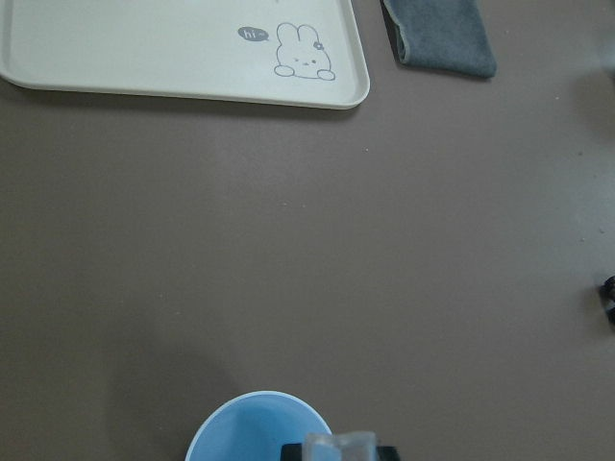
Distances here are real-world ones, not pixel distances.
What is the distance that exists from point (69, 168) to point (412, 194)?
0.910ft

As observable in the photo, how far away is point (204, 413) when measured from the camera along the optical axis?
28.6 cm

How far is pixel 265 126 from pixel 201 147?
5.9cm

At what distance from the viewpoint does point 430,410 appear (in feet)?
1.110

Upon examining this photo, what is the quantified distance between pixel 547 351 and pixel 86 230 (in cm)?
38.8

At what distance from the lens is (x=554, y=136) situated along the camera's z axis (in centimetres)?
50.3

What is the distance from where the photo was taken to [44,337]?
0.270 meters

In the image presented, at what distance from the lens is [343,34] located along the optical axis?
17.47 inches

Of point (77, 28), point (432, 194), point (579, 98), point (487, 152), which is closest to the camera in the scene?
point (77, 28)

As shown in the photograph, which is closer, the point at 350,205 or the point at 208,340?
the point at 208,340

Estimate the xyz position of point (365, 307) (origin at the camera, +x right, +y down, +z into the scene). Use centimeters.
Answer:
(4.5, 5.9, 35.0)

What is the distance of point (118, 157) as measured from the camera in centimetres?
32.4

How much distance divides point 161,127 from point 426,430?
304 mm

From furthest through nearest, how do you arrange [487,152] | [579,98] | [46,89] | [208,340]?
[579,98] → [487,152] → [46,89] → [208,340]

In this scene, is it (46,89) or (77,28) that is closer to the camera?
(46,89)

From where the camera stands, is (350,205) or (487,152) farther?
(487,152)

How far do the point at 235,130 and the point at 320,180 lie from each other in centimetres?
8.1

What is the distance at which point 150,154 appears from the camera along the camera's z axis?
0.334 m

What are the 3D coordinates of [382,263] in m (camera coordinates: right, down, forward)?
(0.062, 0.025, 0.370)

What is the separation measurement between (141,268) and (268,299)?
90mm

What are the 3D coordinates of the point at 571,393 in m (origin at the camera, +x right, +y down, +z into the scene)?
(0.229, 0.139, 0.387)

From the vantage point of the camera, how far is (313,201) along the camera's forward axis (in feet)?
1.206

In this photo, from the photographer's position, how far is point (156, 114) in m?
0.346
